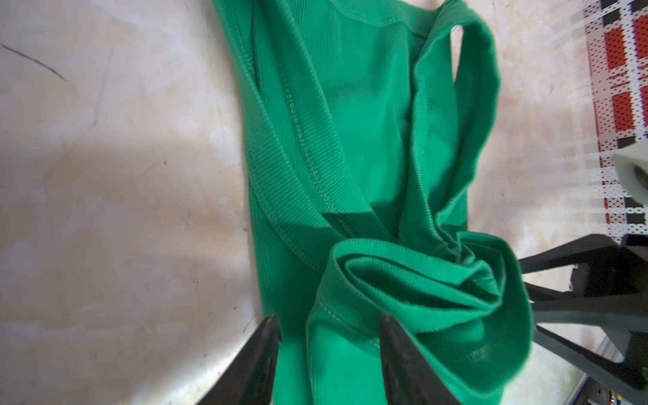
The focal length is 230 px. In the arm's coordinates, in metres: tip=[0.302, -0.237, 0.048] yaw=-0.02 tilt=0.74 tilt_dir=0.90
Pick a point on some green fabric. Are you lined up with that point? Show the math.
Green fabric: at (368, 132)
Spot straight below the gripper: (309, 318)
Offset right in the picture ≈ 0.040 m
Offset up in the picture ≈ 0.093 m
Picture right, in the arm's axes = (cos(yaw), sin(yaw)) = (cos(-0.02), sin(-0.02)) = (1.000, -0.020)
Picture up, in the arm's axes = (-sin(yaw), cos(yaw)) = (0.020, 1.000)
Move = offset right × picture right + offset up × picture up = 0.040 × (1.000, -0.020) + 0.093 × (0.020, 1.000) = (0.042, 0.092) m
Target = tip + move = (0.302, -0.237) + (0.042, 0.092) = (0.344, -0.145) m
Length of the move = √(0.042² + 0.092²) = 0.101 m
Lined up (within 0.02 m)? 0.101 ≥ 0.02, so no
